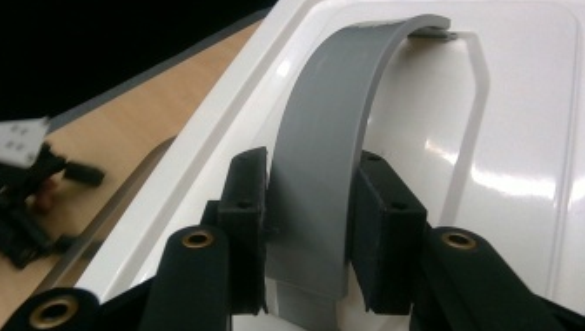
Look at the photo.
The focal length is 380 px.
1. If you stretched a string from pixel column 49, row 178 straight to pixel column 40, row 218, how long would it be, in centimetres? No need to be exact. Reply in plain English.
As the crow flies, pixel column 49, row 178 to pixel column 40, row 218 is 5 cm.
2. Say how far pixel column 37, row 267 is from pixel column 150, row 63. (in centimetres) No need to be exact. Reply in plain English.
Pixel column 37, row 267 and pixel column 150, row 63 sit about 45 cm from each other.
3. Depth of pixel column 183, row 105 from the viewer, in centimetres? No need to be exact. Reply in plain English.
Seen from the camera, pixel column 183, row 105 lies at a depth of 51 cm.
